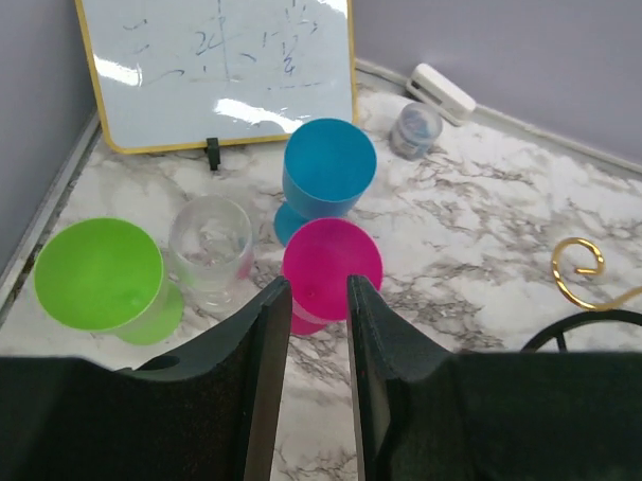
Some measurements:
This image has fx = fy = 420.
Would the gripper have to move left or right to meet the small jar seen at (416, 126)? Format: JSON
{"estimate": "right"}
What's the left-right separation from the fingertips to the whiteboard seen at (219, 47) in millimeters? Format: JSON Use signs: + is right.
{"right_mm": -125}
